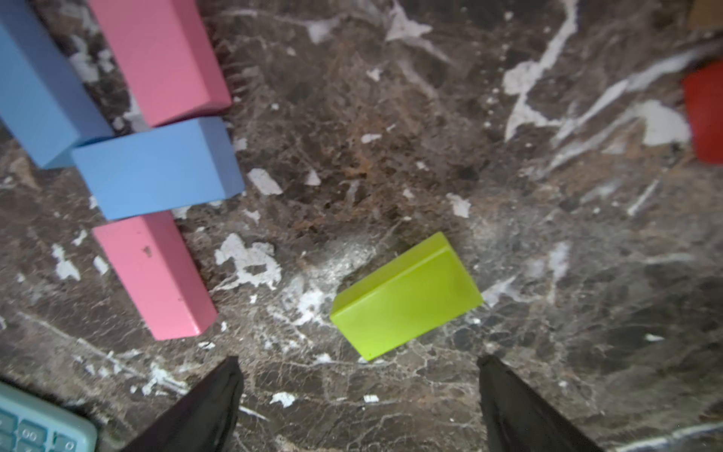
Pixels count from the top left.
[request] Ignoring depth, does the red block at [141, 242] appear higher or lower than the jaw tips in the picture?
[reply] higher
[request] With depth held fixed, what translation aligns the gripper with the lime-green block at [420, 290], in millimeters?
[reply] right 24 mm and up 20 mm
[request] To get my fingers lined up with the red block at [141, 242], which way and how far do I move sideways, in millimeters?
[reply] left 97 mm
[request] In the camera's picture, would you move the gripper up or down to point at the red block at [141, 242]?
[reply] up
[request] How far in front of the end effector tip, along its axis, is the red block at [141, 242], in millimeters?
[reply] 34 mm
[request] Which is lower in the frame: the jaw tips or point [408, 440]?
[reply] point [408, 440]
